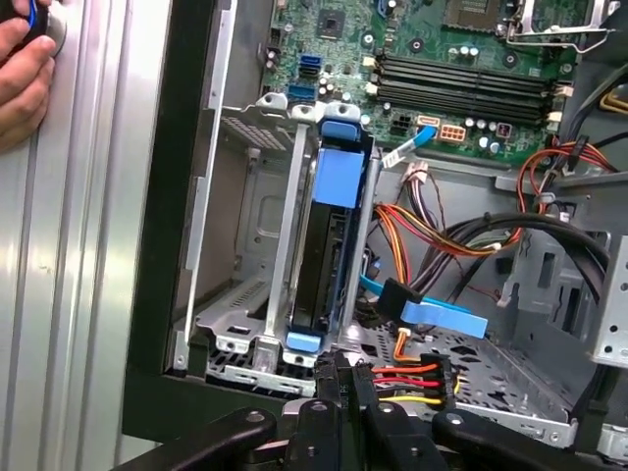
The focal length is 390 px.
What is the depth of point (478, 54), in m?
0.307
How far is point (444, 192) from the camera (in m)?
0.329
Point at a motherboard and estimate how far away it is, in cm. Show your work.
Pixel: (419, 63)
Edge pixels: (265, 48), (571, 90)
Span in pixels = sqrt((571 - 265)**2 + (90 - 48)**2) = 309 px
Physical span ~ 23.7 cm
Distance from the camera = focal length * physical span / span in pixels = 390 * 23.7 / 309 = 29.9 cm
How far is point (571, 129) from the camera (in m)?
0.300
